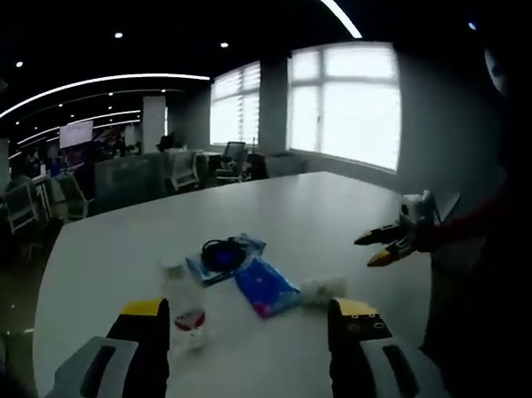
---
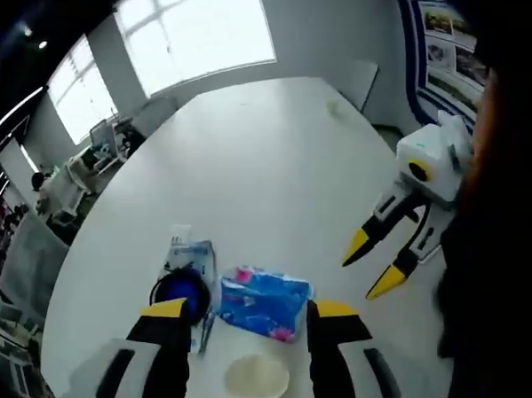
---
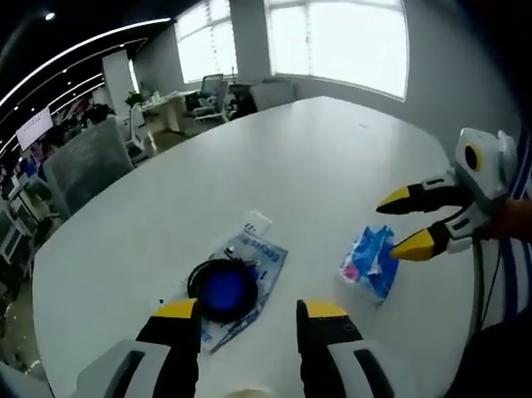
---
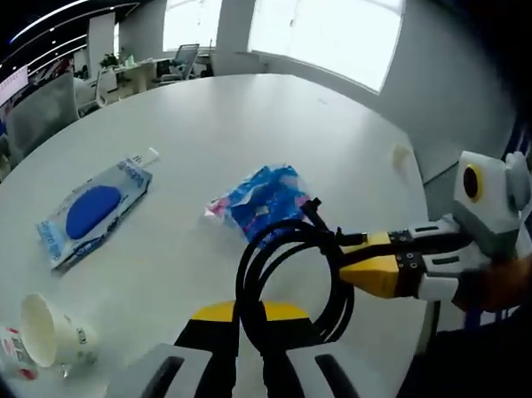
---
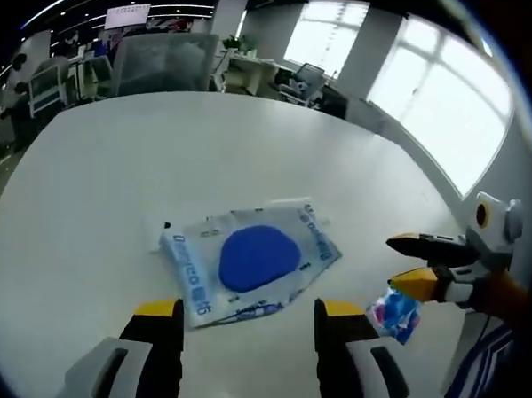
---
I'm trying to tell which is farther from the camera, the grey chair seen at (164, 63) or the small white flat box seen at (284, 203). Of the grey chair seen at (164, 63) and the small white flat box seen at (284, 203), the one with the larger depth is the grey chair.
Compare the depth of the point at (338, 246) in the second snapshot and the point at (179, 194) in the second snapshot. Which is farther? When the point at (338, 246) in the second snapshot and the point at (179, 194) in the second snapshot are compared by camera distance, the farther is the point at (179, 194) in the second snapshot.
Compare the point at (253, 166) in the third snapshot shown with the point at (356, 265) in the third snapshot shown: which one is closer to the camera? Between the point at (356, 265) in the third snapshot shown and the point at (253, 166) in the third snapshot shown, the nearer to the camera turns out to be the point at (356, 265) in the third snapshot shown.
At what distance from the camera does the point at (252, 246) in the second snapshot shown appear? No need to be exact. From where the picture was taken, the point at (252, 246) in the second snapshot shown is about 0.4 m away.
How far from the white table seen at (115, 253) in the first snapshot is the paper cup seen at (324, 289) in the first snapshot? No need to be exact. Between the paper cup seen at (324, 289) in the first snapshot and the white table seen at (115, 253) in the first snapshot, the distance is 0.6 m.
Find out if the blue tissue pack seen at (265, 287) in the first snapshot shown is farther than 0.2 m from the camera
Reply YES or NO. YES.
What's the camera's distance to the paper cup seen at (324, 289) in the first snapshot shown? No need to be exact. The photo places the paper cup seen at (324, 289) in the first snapshot shown at a depth of 0.3 m.
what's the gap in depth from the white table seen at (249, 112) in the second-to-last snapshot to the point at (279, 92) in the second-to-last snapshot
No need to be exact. The distance from the camera to the point at (279, 92) in the second-to-last snapshot exceeds that to the white table seen at (249, 112) in the second-to-last snapshot by 0.2 m.
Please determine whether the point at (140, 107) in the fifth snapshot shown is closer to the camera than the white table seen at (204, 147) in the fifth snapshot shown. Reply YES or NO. NO.
